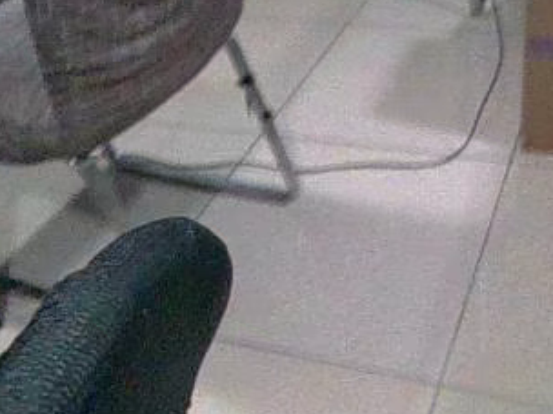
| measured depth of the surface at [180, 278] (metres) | 0.087 |
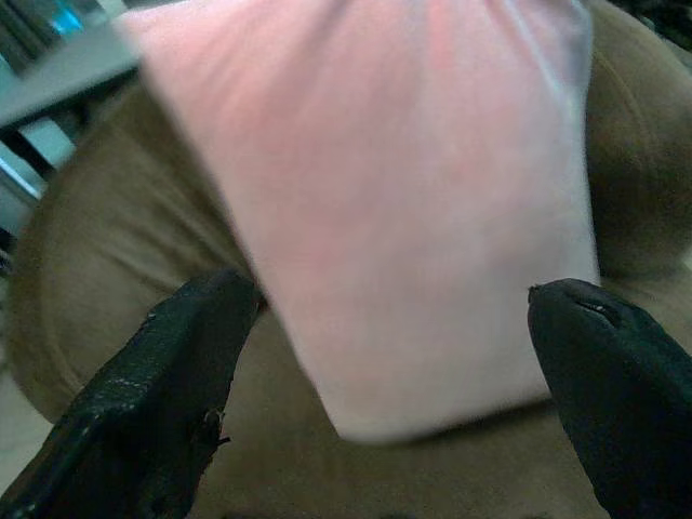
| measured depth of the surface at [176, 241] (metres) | 0.622 |
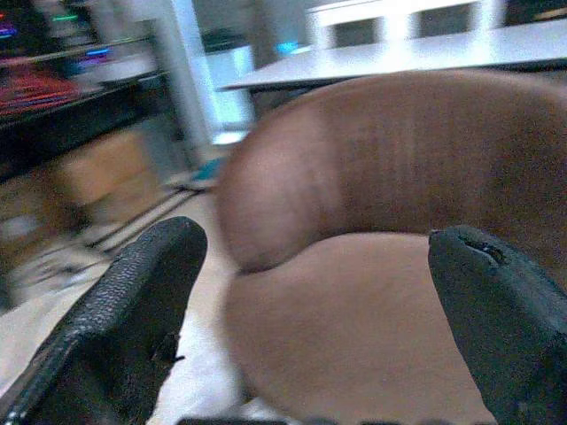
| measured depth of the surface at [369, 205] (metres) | 0.913 |
